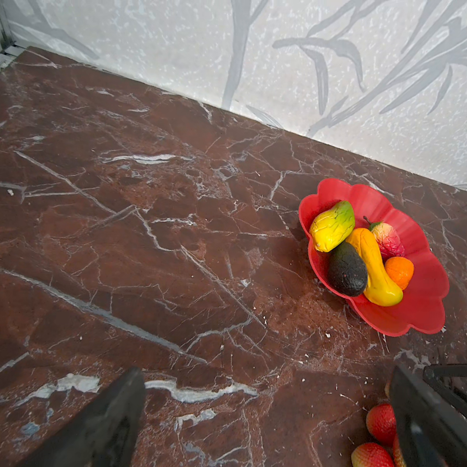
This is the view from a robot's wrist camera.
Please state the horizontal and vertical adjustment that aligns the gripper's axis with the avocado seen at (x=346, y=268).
10.9 centimetres to the right and 10.6 centimetres down.
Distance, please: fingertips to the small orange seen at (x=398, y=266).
36.3 centimetres.
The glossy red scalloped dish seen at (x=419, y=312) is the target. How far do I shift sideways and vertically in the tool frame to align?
22.1 centimetres to the right and 17.4 centimetres down.
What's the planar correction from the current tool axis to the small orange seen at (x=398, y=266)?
20.4 centimetres to the right and 13.3 centimetres down.
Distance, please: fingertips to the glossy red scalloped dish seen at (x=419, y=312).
35.8 centimetres.
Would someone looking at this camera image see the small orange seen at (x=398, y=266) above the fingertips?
Yes.
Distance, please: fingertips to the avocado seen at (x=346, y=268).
27.2 centimetres.
